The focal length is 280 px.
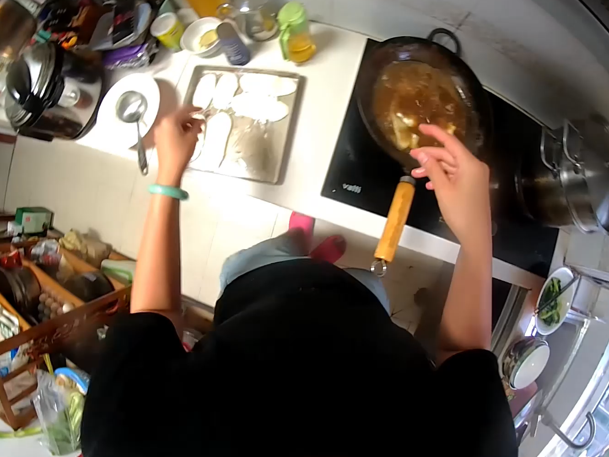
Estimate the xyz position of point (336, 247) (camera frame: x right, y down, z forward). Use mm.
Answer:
(153, 93, 1355)

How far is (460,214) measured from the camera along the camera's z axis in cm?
27.7

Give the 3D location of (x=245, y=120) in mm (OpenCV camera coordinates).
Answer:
(-144, -264, 641)

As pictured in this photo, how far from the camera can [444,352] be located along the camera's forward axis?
0.355 meters

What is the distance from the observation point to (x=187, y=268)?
1495mm

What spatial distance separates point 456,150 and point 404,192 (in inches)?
7.42

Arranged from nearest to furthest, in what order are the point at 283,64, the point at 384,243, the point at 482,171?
the point at 482,171 < the point at 384,243 < the point at 283,64

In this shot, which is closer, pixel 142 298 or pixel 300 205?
pixel 142 298

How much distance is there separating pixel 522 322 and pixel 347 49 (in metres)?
0.957

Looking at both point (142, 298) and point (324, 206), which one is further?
point (324, 206)

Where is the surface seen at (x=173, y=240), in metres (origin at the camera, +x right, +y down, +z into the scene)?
(-0.196, 0.020, 0.389)

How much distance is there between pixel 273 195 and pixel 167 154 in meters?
0.312

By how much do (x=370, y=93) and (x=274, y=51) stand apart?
29.7 cm

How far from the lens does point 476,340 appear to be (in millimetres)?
324

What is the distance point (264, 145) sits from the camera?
0.641 m

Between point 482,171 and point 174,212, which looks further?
point 174,212

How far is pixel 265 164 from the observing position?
2.105ft

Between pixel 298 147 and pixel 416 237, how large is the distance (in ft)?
1.169

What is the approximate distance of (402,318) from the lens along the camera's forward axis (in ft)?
5.045

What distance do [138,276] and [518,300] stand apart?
1.033m

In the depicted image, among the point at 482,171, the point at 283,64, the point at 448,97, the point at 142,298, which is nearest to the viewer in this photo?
the point at 482,171

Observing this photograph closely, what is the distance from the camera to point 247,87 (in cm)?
63.2

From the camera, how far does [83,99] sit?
0.595m
